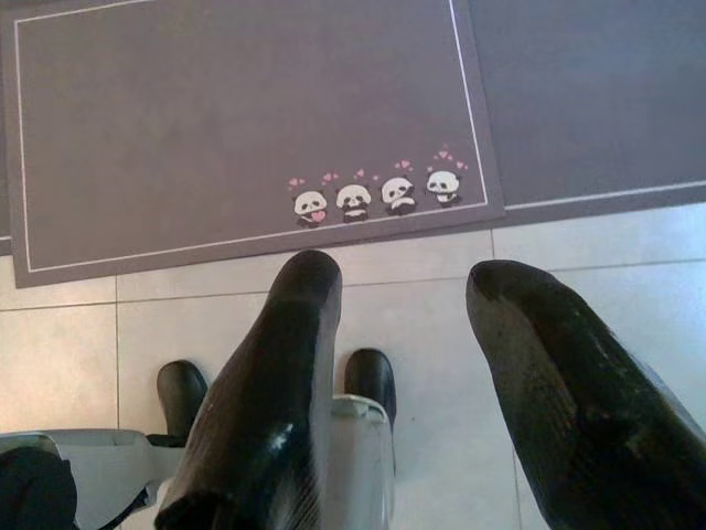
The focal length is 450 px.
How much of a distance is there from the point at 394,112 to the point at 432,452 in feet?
1.611

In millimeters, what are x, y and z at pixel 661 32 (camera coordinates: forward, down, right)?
(648, -329, 452)

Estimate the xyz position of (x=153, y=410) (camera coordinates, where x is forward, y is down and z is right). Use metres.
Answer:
(0.662, 0.229, -0.299)

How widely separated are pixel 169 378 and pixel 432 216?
0.449m

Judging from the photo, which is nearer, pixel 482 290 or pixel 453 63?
pixel 482 290

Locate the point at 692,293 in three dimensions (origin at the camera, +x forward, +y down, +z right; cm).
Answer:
(61.3, 5.0, 47.2)

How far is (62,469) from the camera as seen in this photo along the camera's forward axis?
0.347 metres

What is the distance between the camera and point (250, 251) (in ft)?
2.179

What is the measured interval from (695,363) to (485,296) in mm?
692

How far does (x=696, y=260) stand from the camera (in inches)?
24.27

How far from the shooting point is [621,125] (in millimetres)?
638

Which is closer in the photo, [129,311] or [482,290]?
[482,290]

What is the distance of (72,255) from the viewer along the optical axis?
27.34 inches

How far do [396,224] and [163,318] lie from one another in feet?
1.247

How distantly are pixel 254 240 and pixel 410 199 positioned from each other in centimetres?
24.0

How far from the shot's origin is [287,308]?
72 millimetres

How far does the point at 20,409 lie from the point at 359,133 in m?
0.672

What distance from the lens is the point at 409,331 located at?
634 mm

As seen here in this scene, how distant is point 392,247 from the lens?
0.646 m

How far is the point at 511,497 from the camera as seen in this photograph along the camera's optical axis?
601 mm

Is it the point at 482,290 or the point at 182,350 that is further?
the point at 182,350
